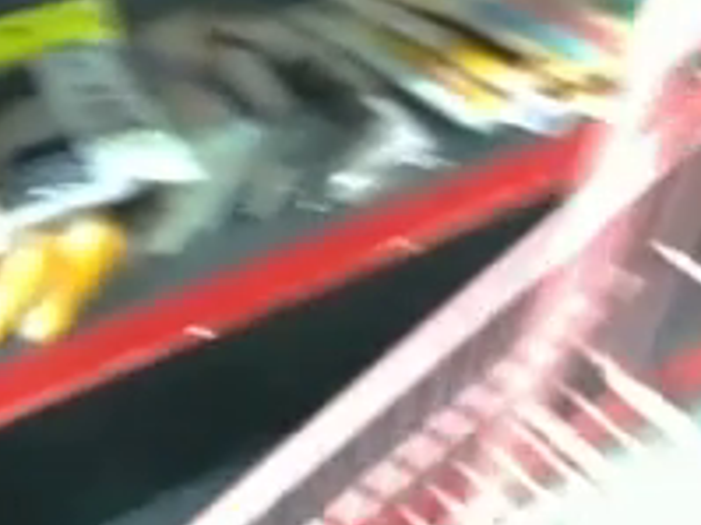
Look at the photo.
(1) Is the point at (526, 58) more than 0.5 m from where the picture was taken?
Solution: Yes.
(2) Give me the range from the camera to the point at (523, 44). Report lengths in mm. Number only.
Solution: 1057
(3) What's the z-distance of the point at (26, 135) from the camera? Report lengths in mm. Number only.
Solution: 868
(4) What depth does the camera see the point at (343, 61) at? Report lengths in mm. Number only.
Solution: 1029
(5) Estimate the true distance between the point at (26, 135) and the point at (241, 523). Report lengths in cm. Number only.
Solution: 46.6
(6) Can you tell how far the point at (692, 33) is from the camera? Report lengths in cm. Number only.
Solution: 58.6
